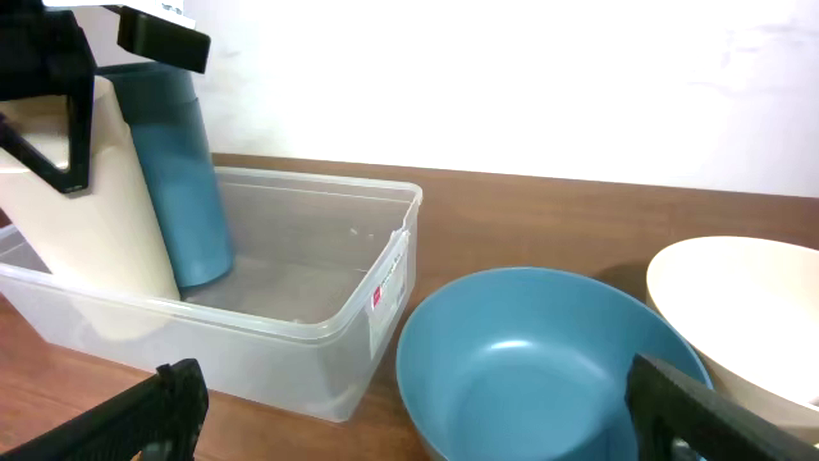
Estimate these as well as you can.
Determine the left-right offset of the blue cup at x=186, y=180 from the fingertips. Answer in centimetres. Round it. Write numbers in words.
Left by nineteen centimetres.
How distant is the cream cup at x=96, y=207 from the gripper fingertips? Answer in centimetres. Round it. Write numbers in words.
Twenty-eight centimetres.
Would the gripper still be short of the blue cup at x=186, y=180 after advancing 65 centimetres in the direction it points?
No.
